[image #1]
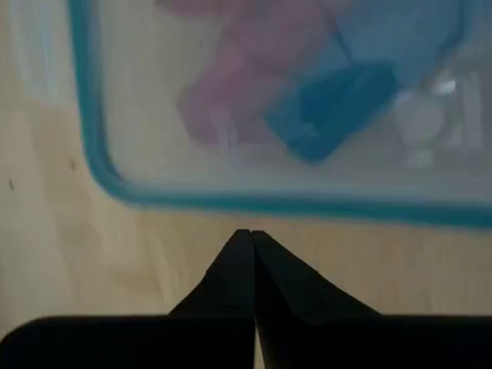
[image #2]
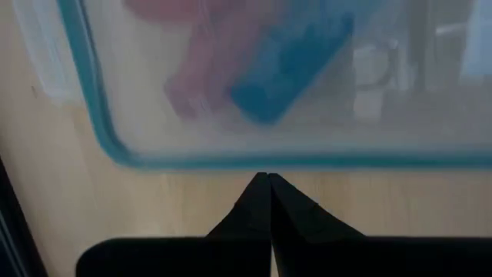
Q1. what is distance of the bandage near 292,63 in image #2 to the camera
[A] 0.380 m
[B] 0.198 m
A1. [B]

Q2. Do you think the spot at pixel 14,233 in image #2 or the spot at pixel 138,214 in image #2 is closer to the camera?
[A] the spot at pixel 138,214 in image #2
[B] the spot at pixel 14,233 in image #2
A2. [A]

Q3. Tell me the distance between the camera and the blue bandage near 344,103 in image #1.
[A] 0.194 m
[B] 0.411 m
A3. [A]

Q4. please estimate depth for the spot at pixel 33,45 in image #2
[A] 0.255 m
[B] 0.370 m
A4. [A]

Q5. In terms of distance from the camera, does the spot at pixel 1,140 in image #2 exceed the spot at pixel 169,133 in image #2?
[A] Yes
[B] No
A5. [A]

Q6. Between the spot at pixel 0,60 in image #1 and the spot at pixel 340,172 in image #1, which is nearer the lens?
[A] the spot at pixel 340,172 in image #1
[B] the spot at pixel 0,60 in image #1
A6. [A]

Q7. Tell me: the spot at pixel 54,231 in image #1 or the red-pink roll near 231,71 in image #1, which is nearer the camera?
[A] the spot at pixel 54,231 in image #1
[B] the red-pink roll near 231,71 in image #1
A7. [B]

